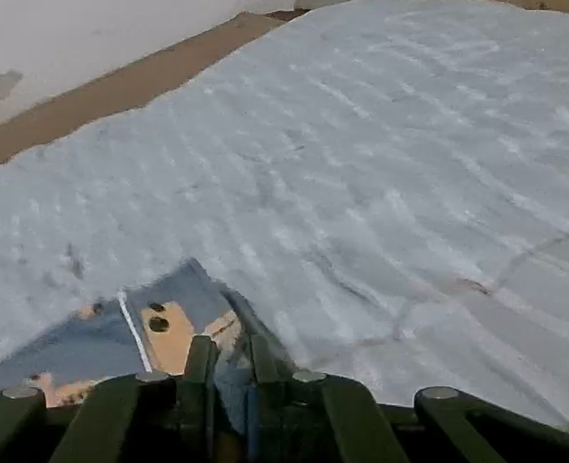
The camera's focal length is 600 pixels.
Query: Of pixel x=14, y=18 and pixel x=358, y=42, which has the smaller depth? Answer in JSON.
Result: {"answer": "pixel x=358, y=42"}
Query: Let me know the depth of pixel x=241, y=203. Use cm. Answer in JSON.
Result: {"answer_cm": 32.3}
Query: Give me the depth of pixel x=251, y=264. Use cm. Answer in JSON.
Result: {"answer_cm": 26.4}
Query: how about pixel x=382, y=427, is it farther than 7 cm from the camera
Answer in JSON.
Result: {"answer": true}
